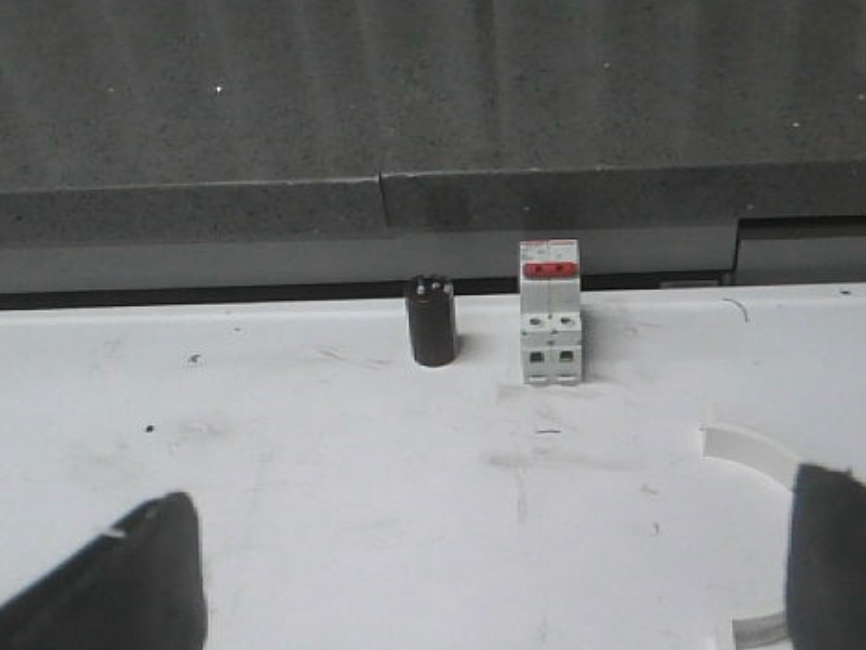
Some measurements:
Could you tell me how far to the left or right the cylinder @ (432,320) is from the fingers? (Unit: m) left: 0.038m
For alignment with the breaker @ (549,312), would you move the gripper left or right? right
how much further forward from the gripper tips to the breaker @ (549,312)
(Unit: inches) about 15.6in
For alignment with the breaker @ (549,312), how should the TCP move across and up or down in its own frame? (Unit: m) right: 0.031m, down: 0.117m
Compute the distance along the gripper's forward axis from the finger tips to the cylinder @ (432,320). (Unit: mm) about 411mm
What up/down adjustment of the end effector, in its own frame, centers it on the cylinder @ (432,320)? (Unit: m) down: 0.128m
